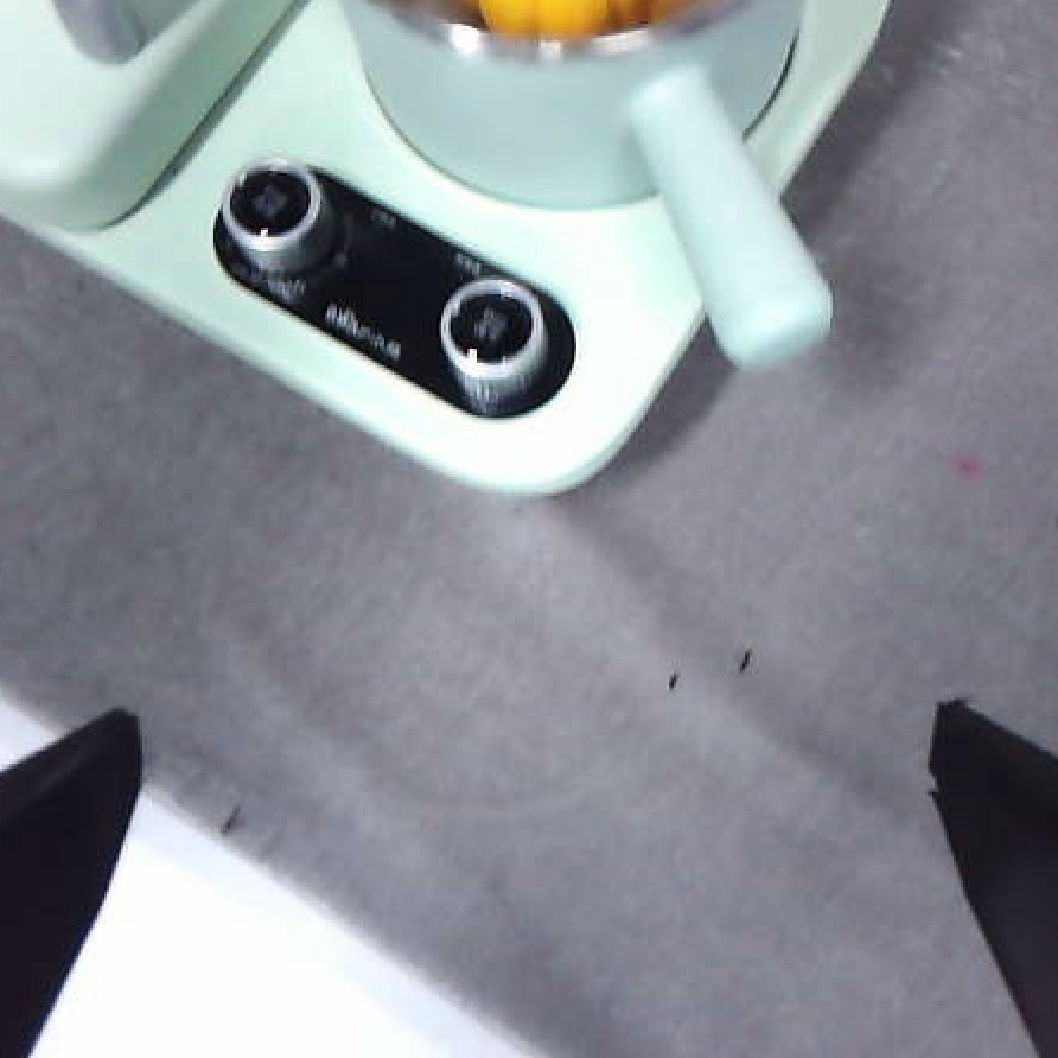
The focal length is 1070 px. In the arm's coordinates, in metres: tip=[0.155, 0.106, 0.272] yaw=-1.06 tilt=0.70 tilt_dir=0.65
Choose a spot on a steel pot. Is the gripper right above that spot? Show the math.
Steel pot: at (613, 119)
Going straight down, the gripper lands at: (615, 805)
Error right in the image ≈ 0.005 m
Error up in the image ≈ 0.186 m
Image right, in the arm's axes = (cos(yaw), sin(yaw)) = (cos(-1.06), sin(-1.06)) = (0.489, -0.872)
Image up, in the arm's axes = (-sin(yaw), cos(yaw)) = (0.872, 0.489)
Move = error right × image right + error up × image up = 0.005 × (0.489, -0.872) + 0.186 × (0.872, 0.489) = (0.165, 0.087) m
Goal = tip + move = (0.155, 0.106) + (0.165, 0.087) = (0.320, 0.193) m
Distance to move = √(0.165² + 0.087²) = 0.187 m
Lined up (within 0.02 m)? 0.187 ≥ 0.02, so no
